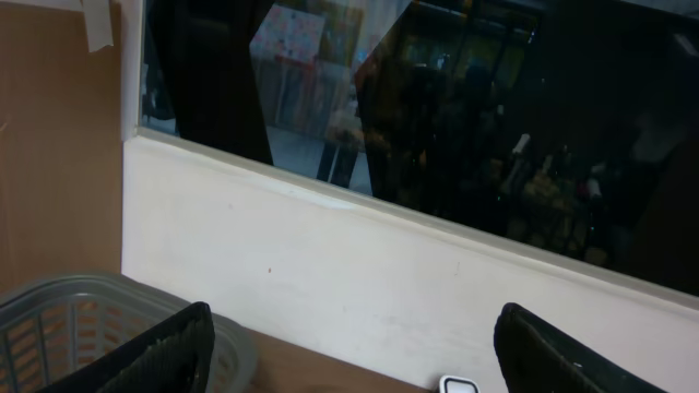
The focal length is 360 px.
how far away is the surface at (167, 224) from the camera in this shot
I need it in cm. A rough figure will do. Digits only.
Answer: 74
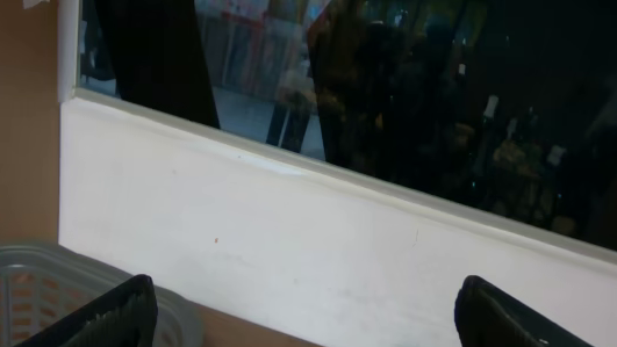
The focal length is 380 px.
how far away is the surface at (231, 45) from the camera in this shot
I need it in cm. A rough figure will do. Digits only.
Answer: 65
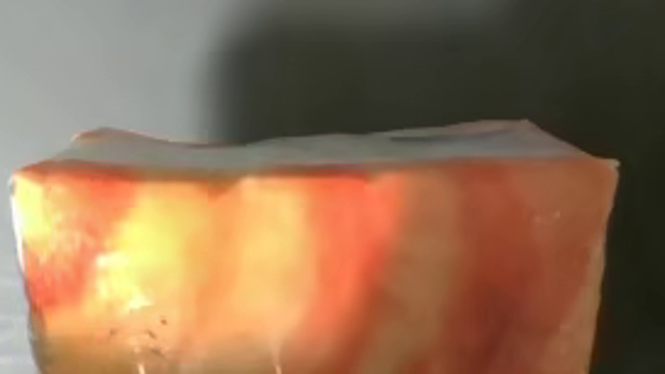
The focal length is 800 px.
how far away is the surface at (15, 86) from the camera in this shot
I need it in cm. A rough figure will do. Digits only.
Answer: 11
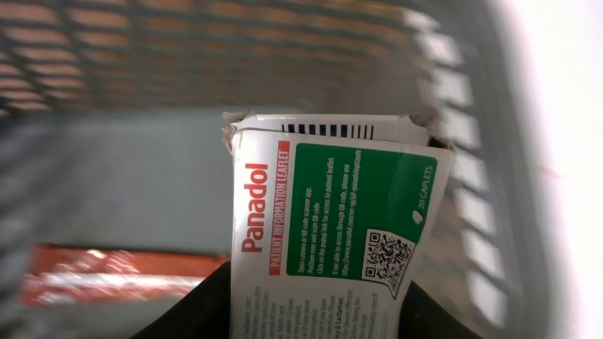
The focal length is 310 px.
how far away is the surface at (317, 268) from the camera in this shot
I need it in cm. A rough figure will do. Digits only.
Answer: 8
